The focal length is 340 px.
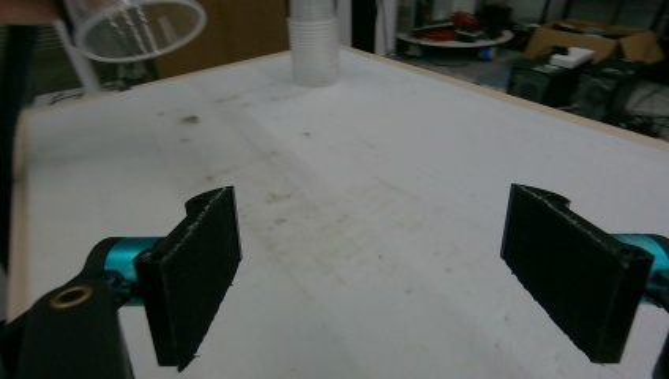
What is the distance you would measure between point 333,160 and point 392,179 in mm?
63

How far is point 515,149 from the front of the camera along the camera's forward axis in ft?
1.121

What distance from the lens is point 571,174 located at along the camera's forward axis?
0.303 metres

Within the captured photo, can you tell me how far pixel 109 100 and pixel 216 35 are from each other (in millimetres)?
1346

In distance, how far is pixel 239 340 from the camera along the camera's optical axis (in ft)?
0.623

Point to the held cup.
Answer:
[134, 27]

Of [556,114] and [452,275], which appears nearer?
[452,275]

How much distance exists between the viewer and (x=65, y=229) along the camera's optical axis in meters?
0.271

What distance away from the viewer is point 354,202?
0.928 ft

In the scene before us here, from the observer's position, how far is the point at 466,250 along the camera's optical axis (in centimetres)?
23.6

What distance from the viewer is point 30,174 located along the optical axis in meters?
0.343

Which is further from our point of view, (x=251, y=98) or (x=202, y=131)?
(x=251, y=98)

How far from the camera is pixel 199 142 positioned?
1.241ft

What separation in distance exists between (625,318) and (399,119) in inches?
14.01

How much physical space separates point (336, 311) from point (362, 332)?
0.019m

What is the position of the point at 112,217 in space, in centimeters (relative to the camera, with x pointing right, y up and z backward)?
(-18.3, -2.3, -28.1)

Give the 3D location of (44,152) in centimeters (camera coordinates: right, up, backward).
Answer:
(-32.0, 4.0, -37.7)

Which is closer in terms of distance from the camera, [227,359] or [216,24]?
[227,359]
